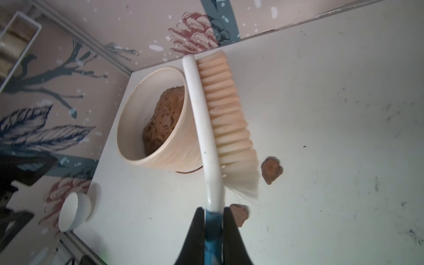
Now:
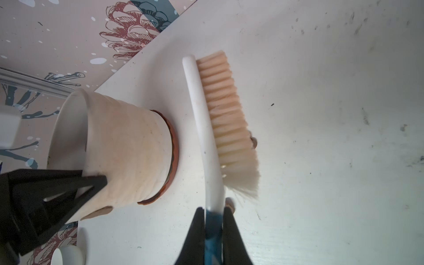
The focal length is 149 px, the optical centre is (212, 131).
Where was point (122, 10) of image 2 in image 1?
[196, 18]
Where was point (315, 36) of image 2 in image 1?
[355, 108]
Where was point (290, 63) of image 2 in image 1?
[328, 120]
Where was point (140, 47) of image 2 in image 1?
[196, 50]
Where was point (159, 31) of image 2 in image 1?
[218, 44]
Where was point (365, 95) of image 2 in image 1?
[381, 168]
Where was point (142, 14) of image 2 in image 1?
[210, 27]
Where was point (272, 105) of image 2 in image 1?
[304, 146]
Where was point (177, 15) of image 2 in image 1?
[238, 38]
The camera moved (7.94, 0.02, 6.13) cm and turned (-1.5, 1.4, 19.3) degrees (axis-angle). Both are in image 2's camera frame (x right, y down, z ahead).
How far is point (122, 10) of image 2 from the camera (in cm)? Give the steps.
Same point in image 1: (196, 18)
Lens distortion: small, but non-square pixels can throw off triangulation
Estimated depth ≈ 43.1 cm
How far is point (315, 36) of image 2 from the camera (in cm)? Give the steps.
Same point in image 1: (355, 108)
Lens distortion: small, but non-square pixels can throw off triangulation
Estimated depth ≈ 22.8 cm
